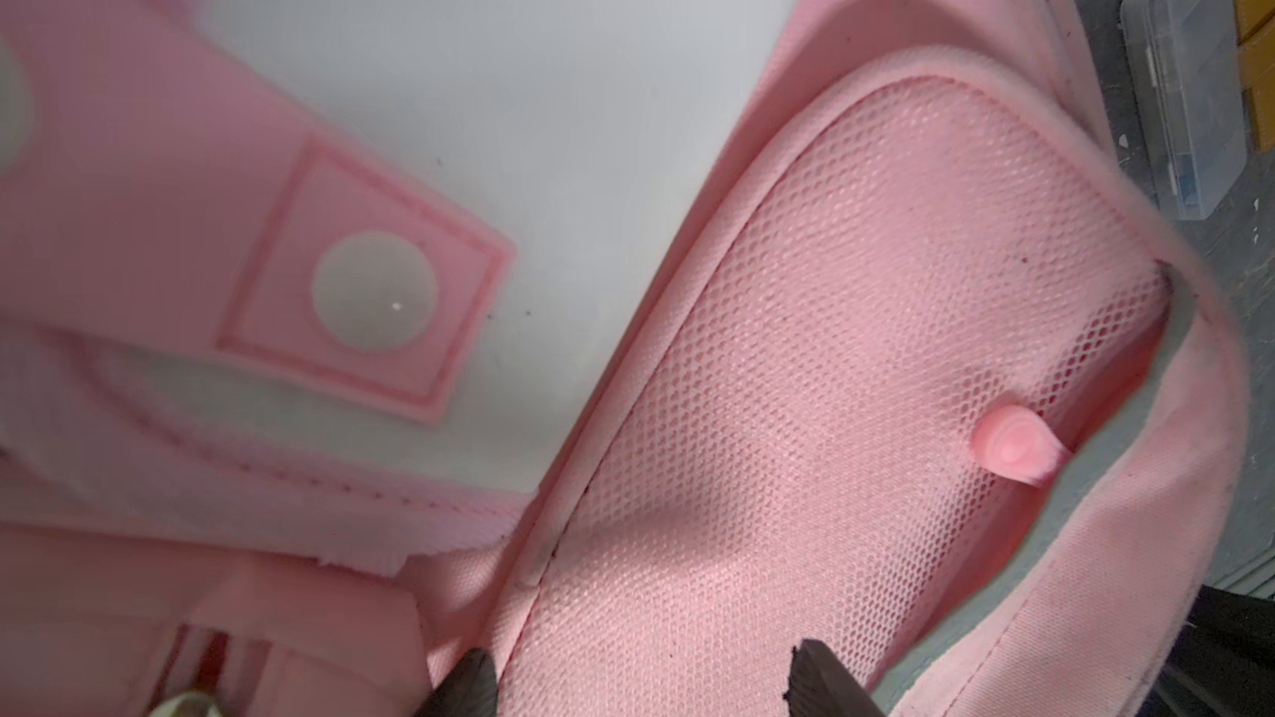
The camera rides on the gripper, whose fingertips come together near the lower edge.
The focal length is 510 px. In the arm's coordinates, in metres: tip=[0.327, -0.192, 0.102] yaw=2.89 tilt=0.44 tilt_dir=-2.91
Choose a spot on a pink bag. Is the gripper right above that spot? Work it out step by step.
Pink bag: at (923, 271)
Going straight down, the gripper lands at: (622, 648)
Gap right in the image ≈ 0.060 m
Gap up in the image ≈ 0.068 m
Image right, in the arm's axes = (cos(yaw), sin(yaw)) = (cos(2.89), sin(2.89)) = (-0.969, 0.249)
Image up, in the arm's axes = (-sin(yaw), cos(yaw)) = (-0.249, -0.969)
Move = gap right × image right + gap up × image up = 0.060 × (-0.969, 0.249) + 0.068 × (-0.249, -0.969) = (-0.075, -0.051) m
New position = tip + move = (0.327, -0.192) + (-0.075, -0.051) = (0.252, -0.243) m
Length of the move = √((-0.075)² + (-0.051)²) = 0.091 m
Lined up (within 0.02 m)? 0.091 ≥ 0.02, so no
